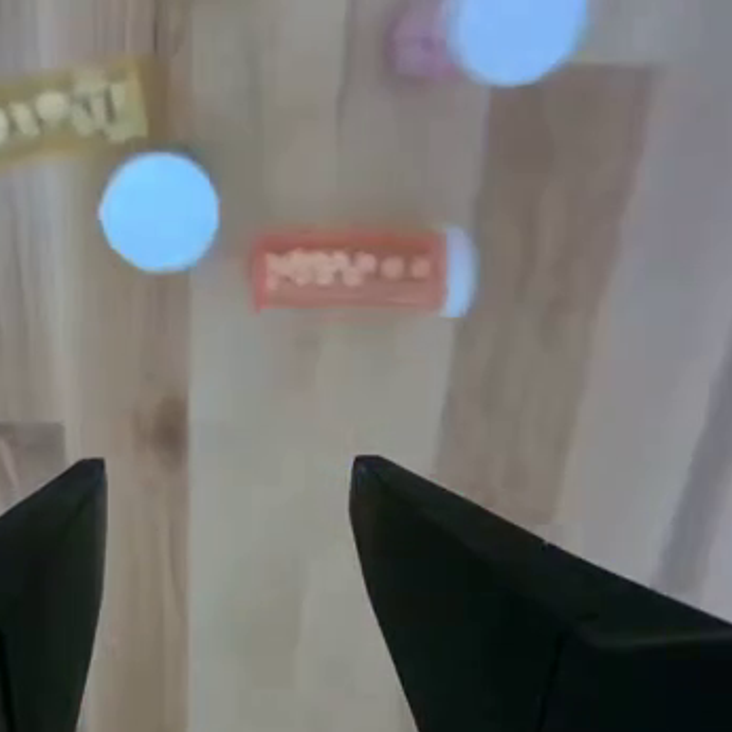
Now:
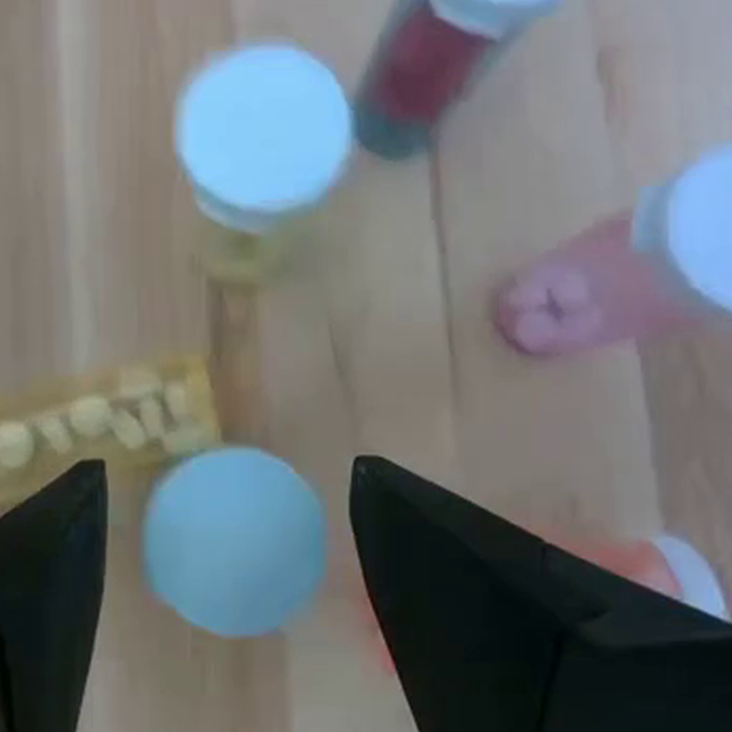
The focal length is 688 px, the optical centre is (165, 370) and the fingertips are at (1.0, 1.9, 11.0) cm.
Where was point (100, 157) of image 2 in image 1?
out of view
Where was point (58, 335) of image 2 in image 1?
[25, 34]
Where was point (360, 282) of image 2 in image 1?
[277, 2]
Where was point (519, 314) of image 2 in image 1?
[397, 45]
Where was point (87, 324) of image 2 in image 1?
[49, 26]
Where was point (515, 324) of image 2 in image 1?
[395, 53]
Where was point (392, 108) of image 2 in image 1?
out of view
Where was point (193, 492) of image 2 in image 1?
[135, 192]
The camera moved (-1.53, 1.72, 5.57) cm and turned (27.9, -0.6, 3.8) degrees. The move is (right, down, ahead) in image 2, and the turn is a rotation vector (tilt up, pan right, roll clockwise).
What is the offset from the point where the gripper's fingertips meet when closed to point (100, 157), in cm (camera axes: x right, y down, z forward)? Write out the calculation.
In image 1: out of view, so can't triangulate
Estimated depth ≈ 16.7 cm
Right of the camera = (x - centre x) × depth / focal length = (100 - 165) × 16.7 / 688 = -1.6 cm
Down from the camera = (y - centre y) × depth / focal length = (157 - 370) × 16.7 / 688 = -5.2 cm
From the fingertips = (right, down, depth) - fingertips = (-1.6, -5.2, 16.7) - (1.0, 1.9, 11.0) = (-2.6, -7.1, 5.7) cm
Between the fingers? no
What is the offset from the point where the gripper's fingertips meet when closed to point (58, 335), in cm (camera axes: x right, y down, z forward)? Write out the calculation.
In image 1: (25, 34)
Lens distortion: small
Corrected for the turn = (25, 34) rotated by (-27.9, 0.6, -3.8) degrees = (37, 401)
Disparity in y = 401 - 335 = 66 px
Pixels from centre = 401 - 370 = 31 px
Depth = (focal length × move down - pixels from centre × move ahead) / disparity = (688 × 1.72 - 31 × 5.57) / 66 = (1183.36 - 172.67) / 66 = 1010.69 / 66 = 15.3 cm
Right of the camera = (x - centre x) × depth / focal length = (58 - 165) × 15.3 / 688 = -2.4 cm
Down from the camera = (y - centre y) × depth / focal length = (335 - 370) × 15.3 / 688 = -0.8 cm
From the fingertips = (right, down, depth) - fingertips = (-2.4, -0.8, 15.3) - (1.0, 1.9, 11.0) = (-3.4, -2.7, 4.3) cm
Between the fingers? no
